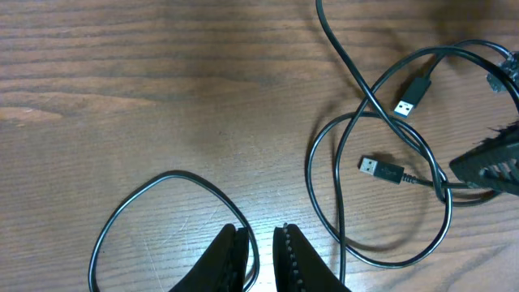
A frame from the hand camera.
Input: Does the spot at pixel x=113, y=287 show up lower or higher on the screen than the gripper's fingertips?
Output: lower
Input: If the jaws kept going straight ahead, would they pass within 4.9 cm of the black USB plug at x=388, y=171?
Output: no
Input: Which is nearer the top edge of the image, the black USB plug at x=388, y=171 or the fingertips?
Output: the black USB plug at x=388, y=171
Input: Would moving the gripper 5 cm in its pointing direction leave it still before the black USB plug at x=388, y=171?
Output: yes
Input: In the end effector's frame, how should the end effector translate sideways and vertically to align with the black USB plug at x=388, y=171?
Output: right by 11.0 cm, then down by 4.7 cm
